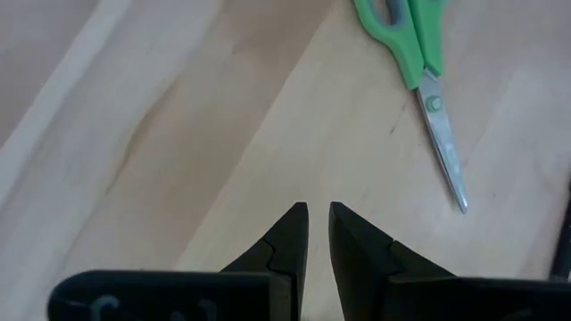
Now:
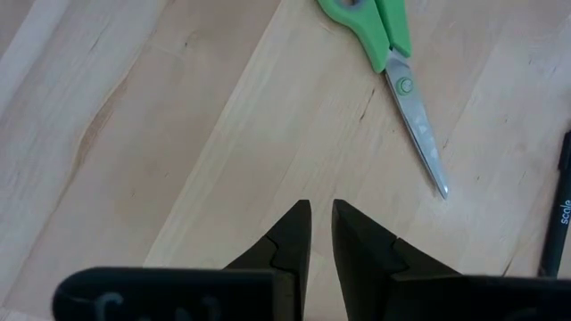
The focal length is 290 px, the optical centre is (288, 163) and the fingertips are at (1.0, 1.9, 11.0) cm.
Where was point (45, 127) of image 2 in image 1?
[101, 120]
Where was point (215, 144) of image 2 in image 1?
[252, 152]
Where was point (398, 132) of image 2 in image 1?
[424, 146]
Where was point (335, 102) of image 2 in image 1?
[368, 115]
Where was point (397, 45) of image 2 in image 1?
[430, 64]
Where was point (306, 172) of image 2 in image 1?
[334, 184]
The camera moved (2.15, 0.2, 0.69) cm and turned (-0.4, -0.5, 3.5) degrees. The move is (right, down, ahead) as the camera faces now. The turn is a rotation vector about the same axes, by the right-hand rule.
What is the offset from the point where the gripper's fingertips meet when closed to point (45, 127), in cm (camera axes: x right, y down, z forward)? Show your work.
Match in image 1: (101, 120)
Lens distortion: small
Corrected for the turn = (101, 120) rotated by (0.4, 0.5, -3.5) degrees = (102, 130)
Disparity in x = 102 - 45 = 57 px
Pixels from centre = 102 - 288 = -186 px
Depth = (focal length × move right - pixels from centre × move ahead) / disparity = (290 × 2.15 - (-186) × 0.69) / 57 = (623.5 - (-128.34)) / 57 = 751.84 / 57 = 13.2 cm
Right of the camera ≈ -11.2 cm
Down from the camera ≈ -1.7 cm
From the fingertips = (right, down, depth) - fingertips = (-11.2, -1.7, 13.2) - (1.0, 1.9, 11.0) = (-12.2, -3.6, 2.2) cm
Is that point where the fingertips would close? no
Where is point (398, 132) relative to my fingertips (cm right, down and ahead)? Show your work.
Match in image 1: (424, 146)
Lens distortion: small
Corrected for the turn = (424, 146) rotated by (0.4, 0.5, -3.5) degrees = (426, 136)
Disparity in x = 426 - 398 = 28 px
Pixels from centre = 426 - 288 = 138 px
Depth = (focal length × move right - pixels from centre × move ahead) / disparity = (290 × 2.15 - 138 × 0.69) / 28 = (623.5 - 95.22) / 28 = 528.28 / 28 = 18.9 cm
Right of the camera = (x - centre x) × depth / focal length = (398 - 288) × 18.9 / 290 = 7.2 cm
Down from the camera = (y - centre y) × depth / focal length = (132 - 163) × 18.9 / 290 = -2.0 cm
From the fingertips = (right, down, depth) - fingertips = (7.2, -2.0, 18.9) - (1.0, 1.9, 11.0) = (6.2, -3.9, 7.9) cm
Is that point where the fingertips would close? no
